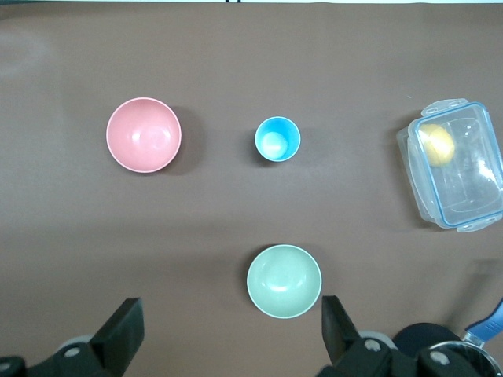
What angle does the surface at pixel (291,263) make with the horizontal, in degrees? 14 degrees
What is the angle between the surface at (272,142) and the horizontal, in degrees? 2 degrees
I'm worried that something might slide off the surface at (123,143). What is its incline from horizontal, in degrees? 40 degrees
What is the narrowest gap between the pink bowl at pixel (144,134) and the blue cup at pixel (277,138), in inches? 5 inches
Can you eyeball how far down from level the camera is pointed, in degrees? 89 degrees
